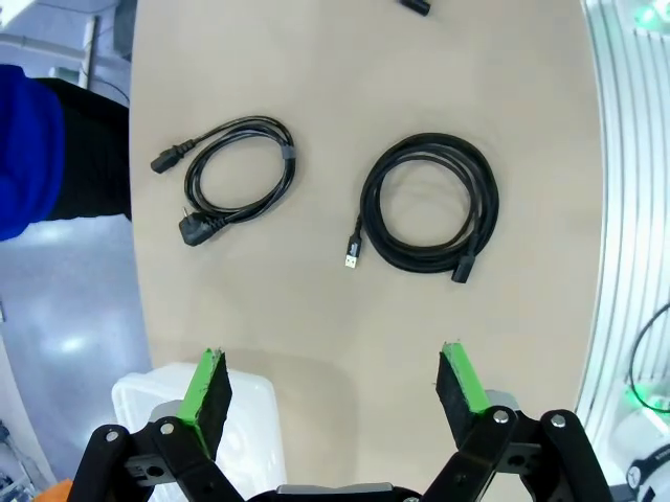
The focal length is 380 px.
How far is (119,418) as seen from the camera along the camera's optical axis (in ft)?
1.378

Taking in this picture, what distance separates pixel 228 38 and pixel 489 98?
1.043 ft

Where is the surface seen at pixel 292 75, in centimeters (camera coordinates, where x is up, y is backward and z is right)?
(20.8, -39.6, -4.7)

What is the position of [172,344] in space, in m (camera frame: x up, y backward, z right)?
(-0.125, -0.508, -0.235)

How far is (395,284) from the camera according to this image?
16.18 inches

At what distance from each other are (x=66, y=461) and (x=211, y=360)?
3499 millimetres

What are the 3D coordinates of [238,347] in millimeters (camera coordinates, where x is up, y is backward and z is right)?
(-117, -478, -126)

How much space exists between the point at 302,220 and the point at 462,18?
0.962ft

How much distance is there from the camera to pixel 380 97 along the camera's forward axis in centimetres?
37.8

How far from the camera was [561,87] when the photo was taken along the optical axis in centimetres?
32.6

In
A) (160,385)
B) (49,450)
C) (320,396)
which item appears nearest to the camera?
(160,385)

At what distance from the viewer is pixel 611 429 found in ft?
1.629

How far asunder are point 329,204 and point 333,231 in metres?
0.030

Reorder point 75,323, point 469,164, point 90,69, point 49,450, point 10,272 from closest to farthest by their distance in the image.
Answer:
point 469,164
point 90,69
point 75,323
point 10,272
point 49,450

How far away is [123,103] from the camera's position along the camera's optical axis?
1489 mm

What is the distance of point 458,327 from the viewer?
402 millimetres

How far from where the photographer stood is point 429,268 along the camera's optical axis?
389 mm

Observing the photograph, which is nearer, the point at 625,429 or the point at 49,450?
the point at 625,429

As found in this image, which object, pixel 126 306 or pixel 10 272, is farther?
pixel 10 272

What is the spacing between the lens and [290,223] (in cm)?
42.9

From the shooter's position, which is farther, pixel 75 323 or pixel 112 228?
pixel 75 323

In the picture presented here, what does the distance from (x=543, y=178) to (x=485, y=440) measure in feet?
1.141

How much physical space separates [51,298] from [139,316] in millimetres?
816
